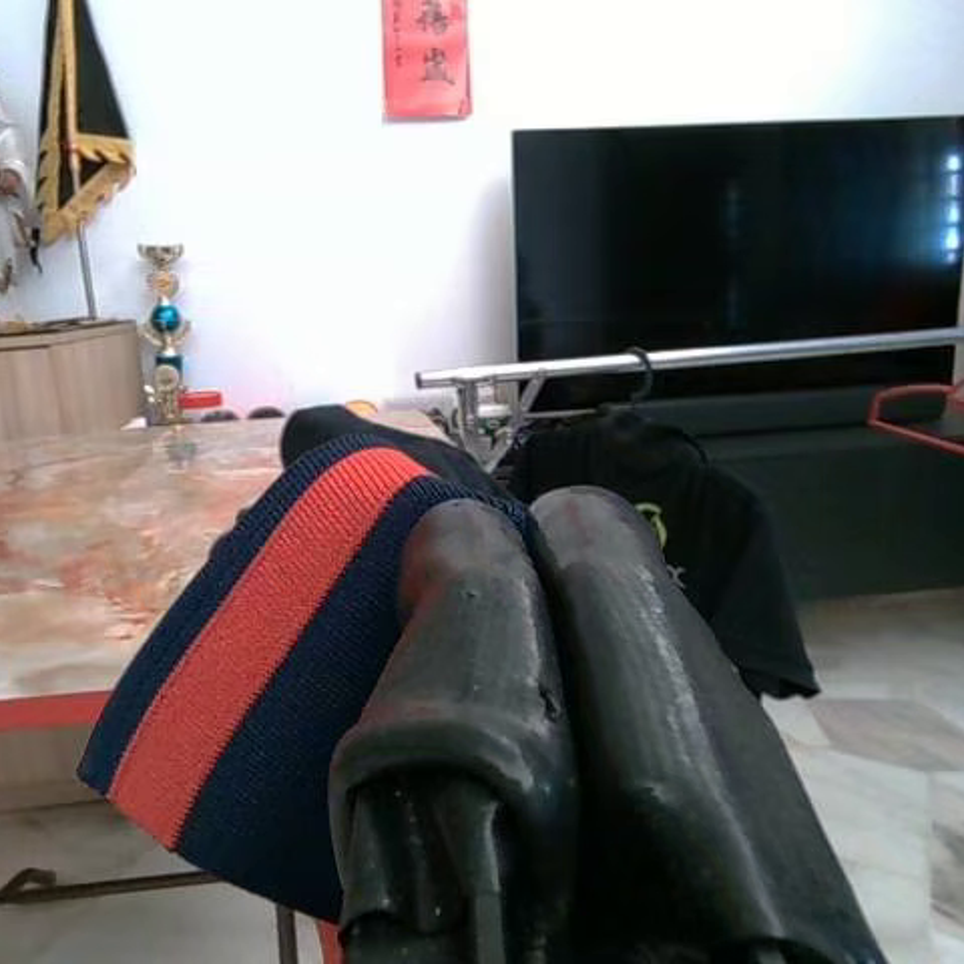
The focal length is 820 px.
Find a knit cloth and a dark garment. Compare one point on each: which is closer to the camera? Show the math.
Knit cloth: pixel (225, 717), depth ~ 10.1 cm
Dark garment: pixel (711, 523), depth ~ 97.8 cm
Comparison: 10.1 < 97.8
Closer: knit cloth
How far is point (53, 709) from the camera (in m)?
0.503
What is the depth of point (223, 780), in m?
0.099
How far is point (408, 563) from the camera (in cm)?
9.6
